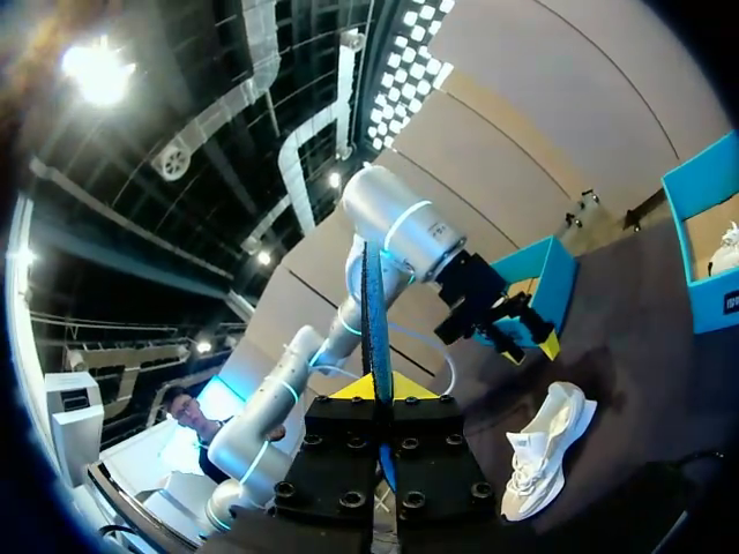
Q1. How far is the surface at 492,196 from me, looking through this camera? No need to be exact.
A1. ~6 feet.

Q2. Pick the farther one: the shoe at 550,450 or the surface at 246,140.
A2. The surface at 246,140.

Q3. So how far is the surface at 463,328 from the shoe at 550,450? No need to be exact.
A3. ~1 foot.

